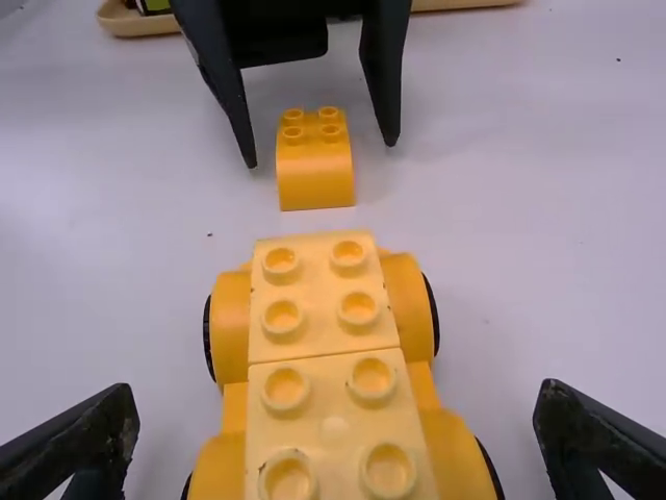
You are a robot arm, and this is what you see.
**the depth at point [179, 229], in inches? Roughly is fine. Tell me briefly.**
Along the camera's viewing axis, point [179, 229] is 7 inches out.

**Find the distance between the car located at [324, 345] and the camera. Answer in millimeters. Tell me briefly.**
The car located at [324, 345] is at a depth of 85 millimeters.

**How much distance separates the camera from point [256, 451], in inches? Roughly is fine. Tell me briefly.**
Point [256, 451] sits 3 inches from the camera.

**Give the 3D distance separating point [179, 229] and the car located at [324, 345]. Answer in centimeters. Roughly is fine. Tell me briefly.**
The straight-line distance between point [179, 229] and the car located at [324, 345] is 11 centimeters.

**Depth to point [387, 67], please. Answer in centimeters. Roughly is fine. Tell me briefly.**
The estimated depth of point [387, 67] from the camera is 18 centimeters.

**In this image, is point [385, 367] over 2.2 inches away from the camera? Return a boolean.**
true

